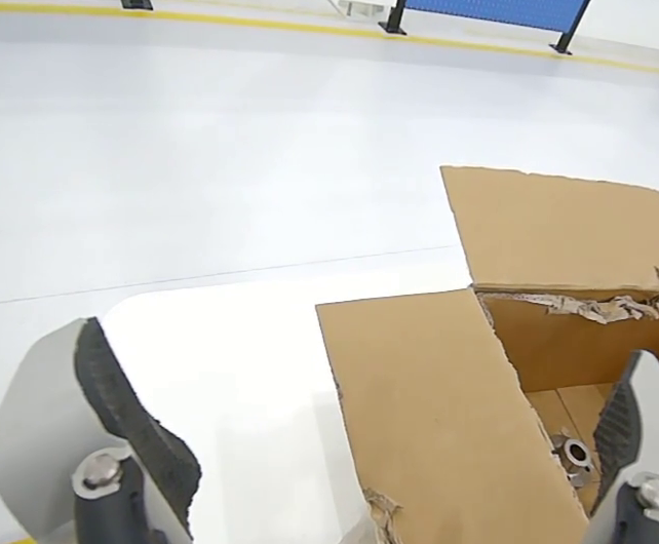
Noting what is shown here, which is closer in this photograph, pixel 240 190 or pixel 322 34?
pixel 240 190

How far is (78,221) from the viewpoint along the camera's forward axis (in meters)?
1.496

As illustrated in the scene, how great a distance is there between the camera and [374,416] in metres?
0.276

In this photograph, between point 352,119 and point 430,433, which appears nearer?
point 430,433

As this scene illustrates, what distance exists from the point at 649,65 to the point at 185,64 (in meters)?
3.531

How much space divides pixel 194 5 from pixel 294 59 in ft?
2.103

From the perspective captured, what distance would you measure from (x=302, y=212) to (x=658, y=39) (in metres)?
3.649

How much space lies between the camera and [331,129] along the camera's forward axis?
6.985 ft

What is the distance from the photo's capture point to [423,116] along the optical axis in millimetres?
2375

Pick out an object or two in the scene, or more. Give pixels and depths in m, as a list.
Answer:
- box (452, 448): 0.265 m

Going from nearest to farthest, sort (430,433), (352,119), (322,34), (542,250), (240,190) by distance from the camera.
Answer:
(430,433)
(542,250)
(240,190)
(352,119)
(322,34)

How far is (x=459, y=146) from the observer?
225.4cm

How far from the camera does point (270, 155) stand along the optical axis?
1906mm

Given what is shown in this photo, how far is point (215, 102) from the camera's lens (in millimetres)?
2101

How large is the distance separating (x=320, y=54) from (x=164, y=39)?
2.425ft

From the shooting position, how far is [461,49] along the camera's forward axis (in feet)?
10.146

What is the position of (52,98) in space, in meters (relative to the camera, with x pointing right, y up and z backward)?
(-0.993, 0.622, -1.913)

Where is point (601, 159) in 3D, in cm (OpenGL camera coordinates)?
(139.2, 58.5, -245.9)
